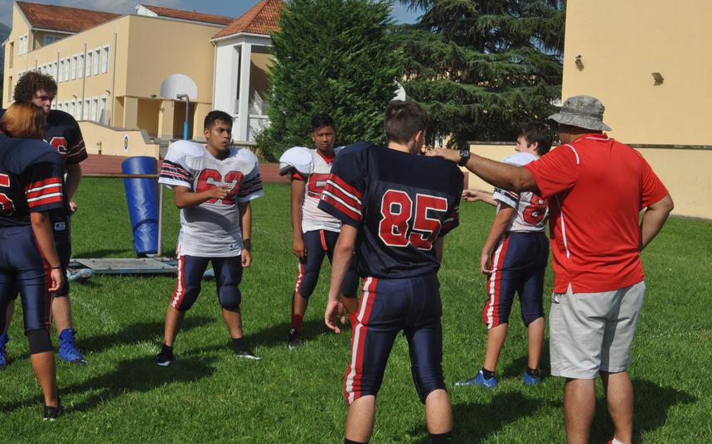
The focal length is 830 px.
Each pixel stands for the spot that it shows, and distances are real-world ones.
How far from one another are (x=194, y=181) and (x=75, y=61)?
195ft

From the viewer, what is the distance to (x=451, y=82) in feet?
124

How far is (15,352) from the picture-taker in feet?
22.5

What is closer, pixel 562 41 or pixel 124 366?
pixel 124 366

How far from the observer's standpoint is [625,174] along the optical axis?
14.6ft

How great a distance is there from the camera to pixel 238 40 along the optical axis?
157 ft

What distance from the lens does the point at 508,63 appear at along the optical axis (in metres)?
37.8

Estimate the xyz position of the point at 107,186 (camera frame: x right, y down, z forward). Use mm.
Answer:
(-7878, -1117, 26282)

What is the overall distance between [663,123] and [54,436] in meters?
25.1

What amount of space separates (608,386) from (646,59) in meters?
24.6

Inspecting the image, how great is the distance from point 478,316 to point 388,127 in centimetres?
509

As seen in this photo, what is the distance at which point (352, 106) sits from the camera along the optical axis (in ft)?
102

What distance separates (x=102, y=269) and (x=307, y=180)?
13.5 feet

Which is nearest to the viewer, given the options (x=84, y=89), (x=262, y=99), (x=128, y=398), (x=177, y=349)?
(x=128, y=398)

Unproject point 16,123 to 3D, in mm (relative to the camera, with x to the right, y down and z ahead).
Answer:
(-2122, -620, 5195)

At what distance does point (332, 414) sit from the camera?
219 inches

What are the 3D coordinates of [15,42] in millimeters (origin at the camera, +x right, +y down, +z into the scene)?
(-32130, -16928, 78259)

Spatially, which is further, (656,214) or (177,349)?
(177,349)

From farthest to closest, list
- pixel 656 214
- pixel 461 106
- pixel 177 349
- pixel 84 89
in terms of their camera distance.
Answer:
1. pixel 84 89
2. pixel 461 106
3. pixel 177 349
4. pixel 656 214

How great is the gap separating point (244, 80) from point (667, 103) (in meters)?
26.3

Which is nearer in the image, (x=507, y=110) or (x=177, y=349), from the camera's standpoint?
(x=177, y=349)

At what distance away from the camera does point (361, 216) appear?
13.8ft

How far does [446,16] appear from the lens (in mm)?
39501
